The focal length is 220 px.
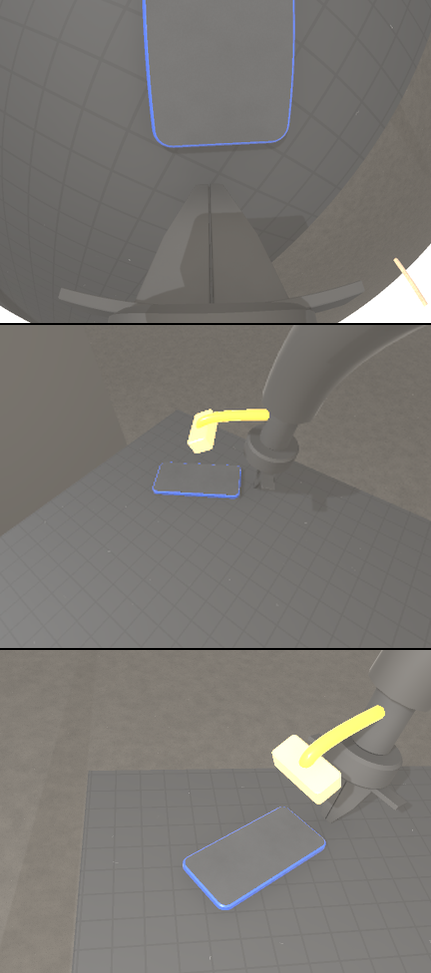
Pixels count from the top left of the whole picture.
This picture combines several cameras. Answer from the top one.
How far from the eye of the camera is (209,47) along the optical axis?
96 mm

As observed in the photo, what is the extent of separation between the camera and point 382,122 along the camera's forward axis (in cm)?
13.6

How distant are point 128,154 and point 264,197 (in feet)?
0.313

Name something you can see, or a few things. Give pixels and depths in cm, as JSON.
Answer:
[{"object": "phone", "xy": [218, 47], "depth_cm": 9.6}]

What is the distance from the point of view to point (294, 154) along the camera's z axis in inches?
5.48

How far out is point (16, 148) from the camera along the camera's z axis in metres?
0.113

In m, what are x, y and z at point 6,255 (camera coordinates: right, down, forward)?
(-0.256, 0.124, 0.171)

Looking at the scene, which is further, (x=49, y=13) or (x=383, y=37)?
(x=383, y=37)

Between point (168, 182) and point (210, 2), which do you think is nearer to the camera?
point (210, 2)

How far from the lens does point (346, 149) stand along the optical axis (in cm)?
14.3

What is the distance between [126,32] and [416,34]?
0.687ft

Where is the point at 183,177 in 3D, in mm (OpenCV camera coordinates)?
(-20, 10, 138)

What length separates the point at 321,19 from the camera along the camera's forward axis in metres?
0.099

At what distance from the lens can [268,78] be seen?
106 mm

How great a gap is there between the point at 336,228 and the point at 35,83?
1.822m

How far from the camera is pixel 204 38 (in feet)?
0.305
